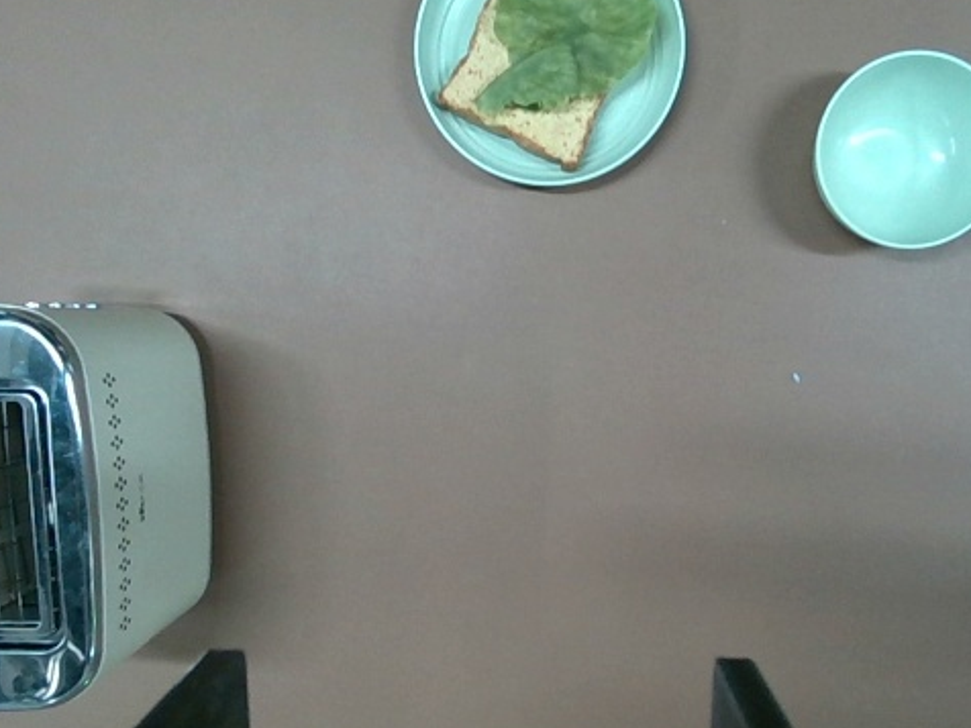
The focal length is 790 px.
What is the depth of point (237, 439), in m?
0.640
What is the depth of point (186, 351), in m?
0.604
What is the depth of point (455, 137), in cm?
59.2
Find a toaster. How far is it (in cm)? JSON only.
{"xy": [64, 408], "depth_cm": 46.2}
